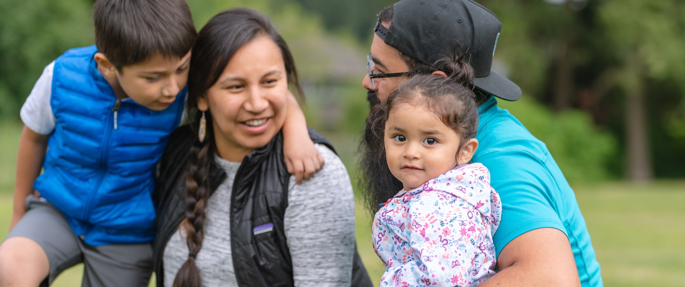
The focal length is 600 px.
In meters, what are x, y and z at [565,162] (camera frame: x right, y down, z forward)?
(8.31, 0.71, 22.42)

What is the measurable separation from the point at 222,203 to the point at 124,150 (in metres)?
0.52

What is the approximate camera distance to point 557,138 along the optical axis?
22.1 meters

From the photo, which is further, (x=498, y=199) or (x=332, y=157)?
(x=332, y=157)

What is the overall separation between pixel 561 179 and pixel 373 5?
26.8 meters

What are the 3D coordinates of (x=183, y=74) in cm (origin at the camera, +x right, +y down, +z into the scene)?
(-74, -32, 281)

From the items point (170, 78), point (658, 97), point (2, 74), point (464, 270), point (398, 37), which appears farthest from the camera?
point (658, 97)

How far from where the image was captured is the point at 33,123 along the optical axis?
2.90 meters

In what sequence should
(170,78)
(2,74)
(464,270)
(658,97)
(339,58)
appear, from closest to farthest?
(464,270)
(170,78)
(2,74)
(658,97)
(339,58)

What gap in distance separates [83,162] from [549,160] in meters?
2.07

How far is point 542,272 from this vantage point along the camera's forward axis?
181cm

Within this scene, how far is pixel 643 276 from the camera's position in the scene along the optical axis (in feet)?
23.3

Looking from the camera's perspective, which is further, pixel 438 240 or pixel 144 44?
pixel 144 44

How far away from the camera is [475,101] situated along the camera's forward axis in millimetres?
2170

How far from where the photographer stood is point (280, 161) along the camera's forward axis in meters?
2.76

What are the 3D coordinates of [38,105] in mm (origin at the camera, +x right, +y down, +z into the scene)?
(-1439, -179, 2866)

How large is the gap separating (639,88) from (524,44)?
4.77 metres

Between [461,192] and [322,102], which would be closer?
[461,192]

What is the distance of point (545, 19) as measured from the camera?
24938 mm

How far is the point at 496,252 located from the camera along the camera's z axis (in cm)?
198

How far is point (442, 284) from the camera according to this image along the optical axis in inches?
72.0

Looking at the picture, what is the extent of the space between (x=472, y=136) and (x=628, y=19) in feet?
73.0

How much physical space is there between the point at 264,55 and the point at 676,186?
22407mm
